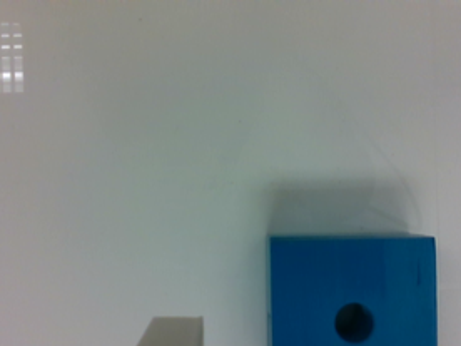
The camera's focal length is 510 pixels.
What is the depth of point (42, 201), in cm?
23.8
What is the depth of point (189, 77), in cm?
23.8
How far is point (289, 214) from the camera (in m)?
0.240
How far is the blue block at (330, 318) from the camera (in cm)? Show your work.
Physical size: about 6.8 cm
Endpoints: (271, 318), (435, 318)
Size in pixels = 435 - 271 = 164 px
Depth = focal length * physical size / size in pixels = 510 * 6.8 / 164 = 21.1 cm
